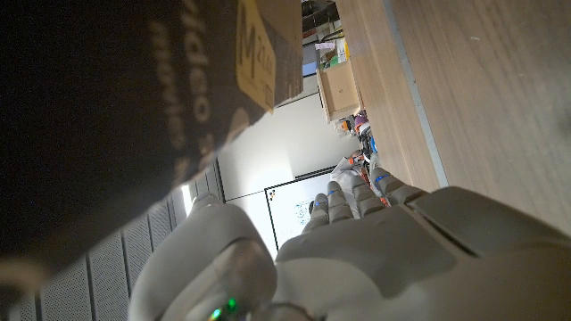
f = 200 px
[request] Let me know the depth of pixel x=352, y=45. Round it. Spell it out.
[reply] Forty-seven centimetres
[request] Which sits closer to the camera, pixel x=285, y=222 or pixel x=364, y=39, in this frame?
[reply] Pixel x=364, y=39
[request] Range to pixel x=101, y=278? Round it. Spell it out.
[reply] One hundred eighteen centimetres
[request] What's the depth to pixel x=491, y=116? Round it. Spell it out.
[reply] Fourteen centimetres
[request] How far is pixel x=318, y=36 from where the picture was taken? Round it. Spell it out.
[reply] Seventy-five centimetres
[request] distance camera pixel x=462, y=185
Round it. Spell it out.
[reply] Nineteen centimetres
